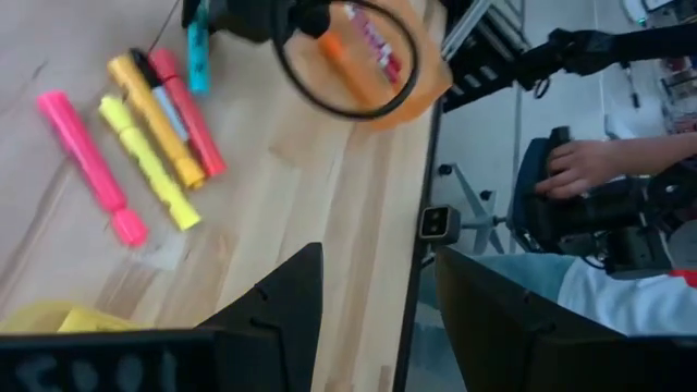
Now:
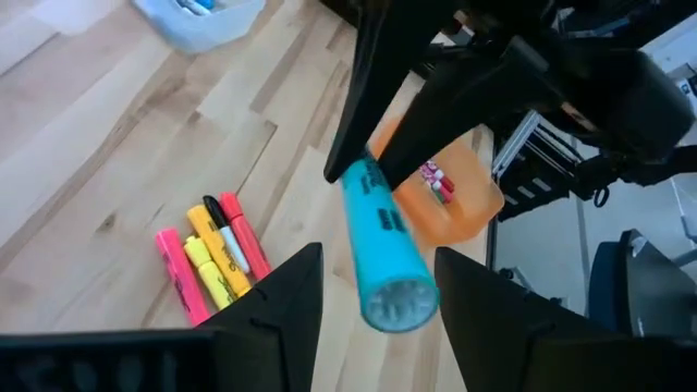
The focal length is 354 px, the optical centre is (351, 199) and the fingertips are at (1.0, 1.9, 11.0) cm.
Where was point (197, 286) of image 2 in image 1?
[105, 163]
